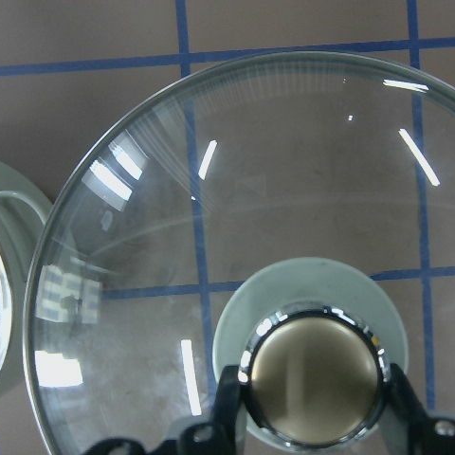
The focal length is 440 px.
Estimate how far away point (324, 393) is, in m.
0.14
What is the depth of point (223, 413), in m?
0.12
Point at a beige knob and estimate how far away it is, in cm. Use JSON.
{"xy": [314, 374], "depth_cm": 13.6}
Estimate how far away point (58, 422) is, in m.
0.19
